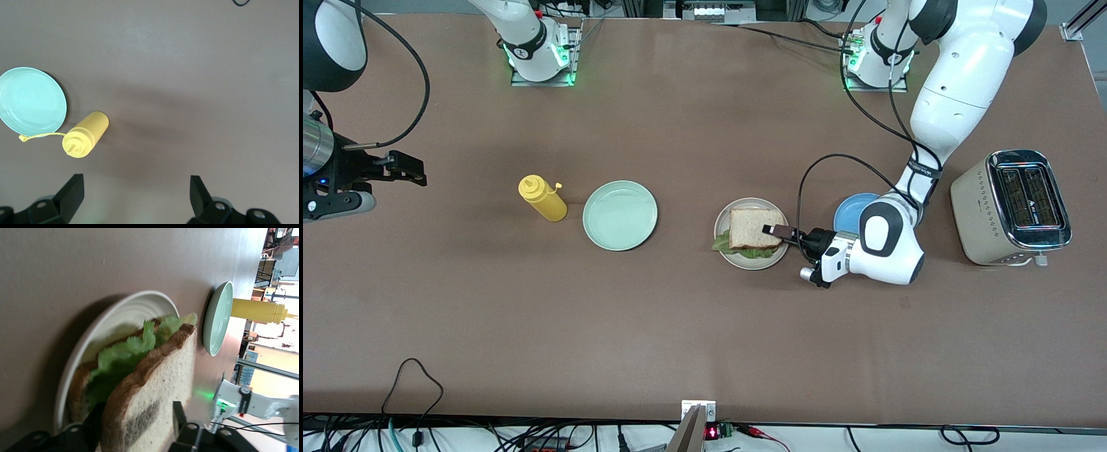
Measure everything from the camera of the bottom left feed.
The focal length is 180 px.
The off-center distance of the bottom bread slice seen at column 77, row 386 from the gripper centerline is 2 inches to the left.
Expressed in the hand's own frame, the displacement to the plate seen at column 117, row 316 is 1 inch to the left, 3 inches up and 1 inch forward.
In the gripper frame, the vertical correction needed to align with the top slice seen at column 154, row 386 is 1 inch up.
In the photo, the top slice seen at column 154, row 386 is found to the right of the gripper.
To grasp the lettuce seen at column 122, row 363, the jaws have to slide left.
